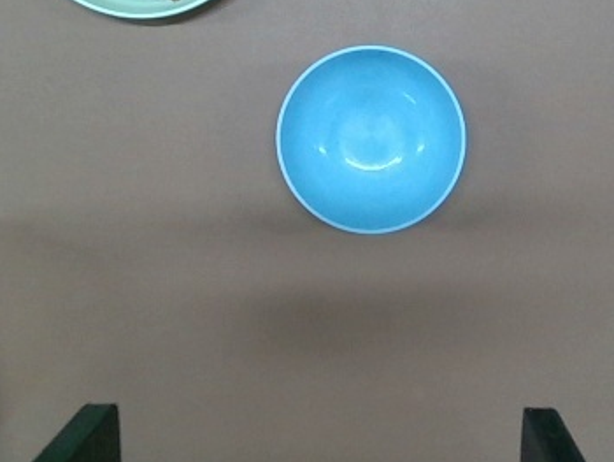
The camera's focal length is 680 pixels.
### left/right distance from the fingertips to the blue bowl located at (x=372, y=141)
Right: 14 mm

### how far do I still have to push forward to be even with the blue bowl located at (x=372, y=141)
377 mm

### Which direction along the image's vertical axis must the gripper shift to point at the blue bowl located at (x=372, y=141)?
Up

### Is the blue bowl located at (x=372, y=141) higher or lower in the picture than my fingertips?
Higher

